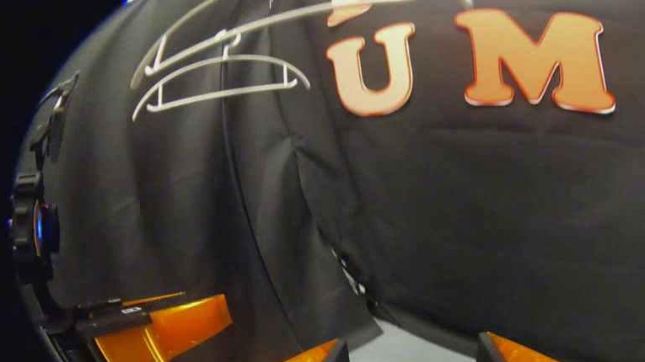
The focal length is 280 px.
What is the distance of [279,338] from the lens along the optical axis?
0.931m

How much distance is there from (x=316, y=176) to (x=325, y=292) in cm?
50.2

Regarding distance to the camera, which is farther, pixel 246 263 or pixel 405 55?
pixel 246 263

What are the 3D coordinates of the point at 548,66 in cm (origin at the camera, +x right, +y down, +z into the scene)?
(46.5, -34.2, 40.3)

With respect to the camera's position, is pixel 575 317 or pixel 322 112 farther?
pixel 322 112

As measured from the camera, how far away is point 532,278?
1.760ft

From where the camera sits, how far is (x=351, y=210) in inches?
40.64

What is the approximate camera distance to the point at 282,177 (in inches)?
39.31

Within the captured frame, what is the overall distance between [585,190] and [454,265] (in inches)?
19.15

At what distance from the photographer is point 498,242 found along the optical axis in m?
0.604

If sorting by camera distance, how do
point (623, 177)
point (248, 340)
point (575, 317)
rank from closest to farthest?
point (623, 177)
point (575, 317)
point (248, 340)

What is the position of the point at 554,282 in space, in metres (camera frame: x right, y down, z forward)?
(0.631, 0.304, 0.484)

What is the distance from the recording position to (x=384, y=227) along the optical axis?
0.905m

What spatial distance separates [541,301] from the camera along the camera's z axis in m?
0.516

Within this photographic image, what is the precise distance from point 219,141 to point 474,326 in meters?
1.146

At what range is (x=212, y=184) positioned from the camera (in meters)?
0.850

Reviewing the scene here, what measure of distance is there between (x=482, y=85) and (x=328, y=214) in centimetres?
74.8

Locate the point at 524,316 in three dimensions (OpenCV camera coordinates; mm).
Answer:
(618, 482, 564)

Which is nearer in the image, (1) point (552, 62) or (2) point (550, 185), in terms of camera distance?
(1) point (552, 62)

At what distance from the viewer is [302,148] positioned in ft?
3.404

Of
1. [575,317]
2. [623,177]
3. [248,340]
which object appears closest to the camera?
[623,177]

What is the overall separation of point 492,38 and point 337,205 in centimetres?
84.6

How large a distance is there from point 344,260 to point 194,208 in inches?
24.06
